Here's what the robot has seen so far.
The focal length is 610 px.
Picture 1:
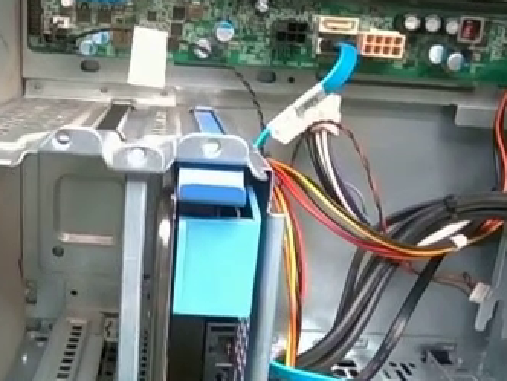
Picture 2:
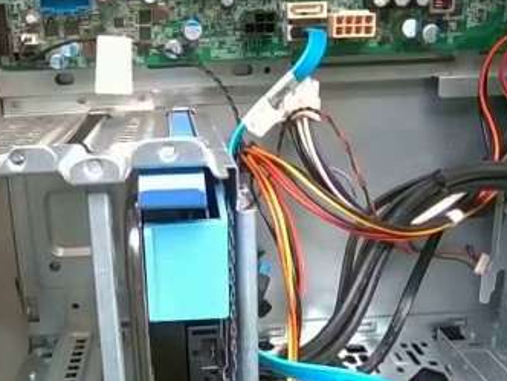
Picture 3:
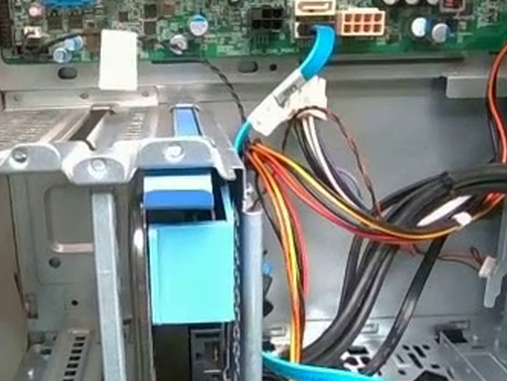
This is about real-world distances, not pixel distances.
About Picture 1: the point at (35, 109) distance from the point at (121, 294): 11 cm.
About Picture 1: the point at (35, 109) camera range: 24 cm.
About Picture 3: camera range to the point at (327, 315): 33 cm.
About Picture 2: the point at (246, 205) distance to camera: 17 cm.
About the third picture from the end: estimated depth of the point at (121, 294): 16 cm.
